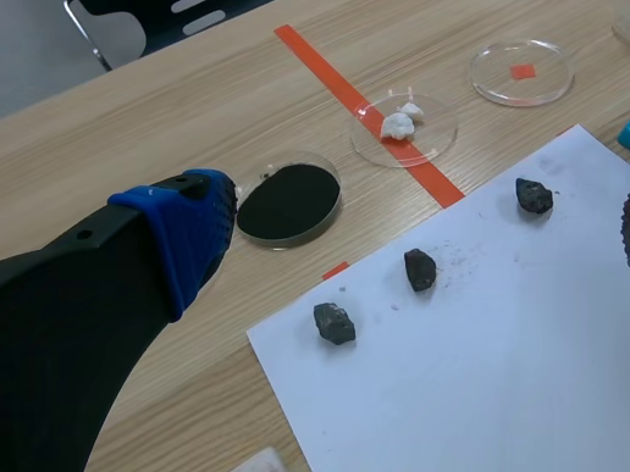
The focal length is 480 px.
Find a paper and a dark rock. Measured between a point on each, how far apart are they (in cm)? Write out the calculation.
Paper: at (535, 364), depth: about 27.6 cm
Dark rock: at (335, 325), depth: about 28.7 cm
Gap across the image: about 11.8 cm
Depth gap = 28.7 - 27.6 = 1.1 cm
Straight-line distance = sqrt(gap across the image^2 + depth gap^2) = sqrt(11.8^2 + 1.1^2) = 11.9 cm
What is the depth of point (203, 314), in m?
0.323
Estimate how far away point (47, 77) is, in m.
1.334
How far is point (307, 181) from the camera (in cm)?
38.4
